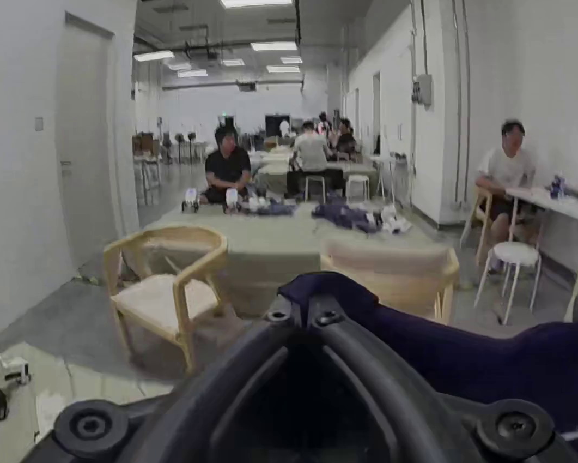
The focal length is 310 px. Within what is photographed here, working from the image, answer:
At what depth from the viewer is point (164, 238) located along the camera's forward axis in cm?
157.2

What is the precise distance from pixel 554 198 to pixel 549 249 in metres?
0.795

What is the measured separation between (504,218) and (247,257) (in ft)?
6.586

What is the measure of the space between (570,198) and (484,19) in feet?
7.742

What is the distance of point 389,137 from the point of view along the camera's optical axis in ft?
16.577

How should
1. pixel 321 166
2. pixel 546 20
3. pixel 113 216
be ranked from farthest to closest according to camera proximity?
1. pixel 321 166
2. pixel 113 216
3. pixel 546 20

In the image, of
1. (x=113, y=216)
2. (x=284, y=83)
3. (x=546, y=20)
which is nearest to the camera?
(x=546, y=20)

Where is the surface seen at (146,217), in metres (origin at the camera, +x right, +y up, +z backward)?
(-2.110, 0.137, -4.309)

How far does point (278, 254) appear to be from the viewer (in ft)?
5.840

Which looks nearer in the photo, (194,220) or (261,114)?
(194,220)

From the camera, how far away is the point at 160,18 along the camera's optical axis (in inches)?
285.46

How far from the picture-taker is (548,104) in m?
1.904

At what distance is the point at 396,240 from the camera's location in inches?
74.26

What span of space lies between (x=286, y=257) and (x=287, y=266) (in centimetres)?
6.0

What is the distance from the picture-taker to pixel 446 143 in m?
3.011

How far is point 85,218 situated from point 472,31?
448.8 cm

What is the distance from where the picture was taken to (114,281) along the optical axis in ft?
4.514

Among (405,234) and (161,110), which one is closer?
(405,234)

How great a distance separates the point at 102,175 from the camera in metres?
2.761

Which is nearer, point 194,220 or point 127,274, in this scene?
point 127,274

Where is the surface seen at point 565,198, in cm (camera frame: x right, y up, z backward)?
(194.1, 12.7, -160.3)

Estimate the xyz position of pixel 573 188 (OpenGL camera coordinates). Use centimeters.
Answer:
(216.7, 20.1, -168.8)

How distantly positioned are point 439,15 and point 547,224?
248.4cm
